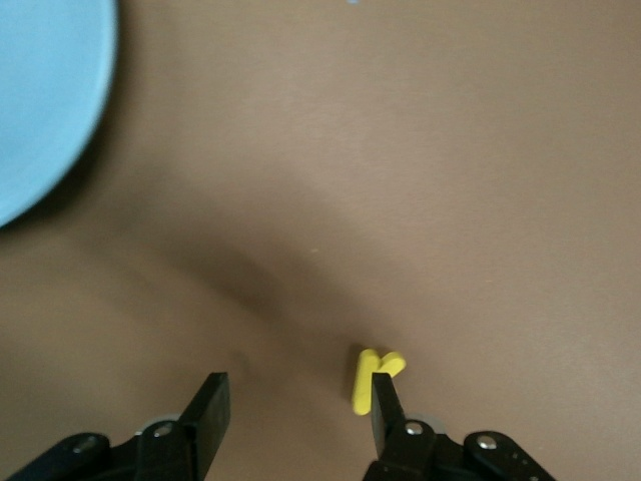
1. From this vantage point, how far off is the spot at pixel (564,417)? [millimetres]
221
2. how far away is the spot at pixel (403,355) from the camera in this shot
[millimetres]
208
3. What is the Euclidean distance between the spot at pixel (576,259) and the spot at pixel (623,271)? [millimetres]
29
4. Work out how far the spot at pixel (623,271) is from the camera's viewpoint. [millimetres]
209
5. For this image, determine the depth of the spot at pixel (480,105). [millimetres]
190
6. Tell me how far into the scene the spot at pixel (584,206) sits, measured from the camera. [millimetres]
202
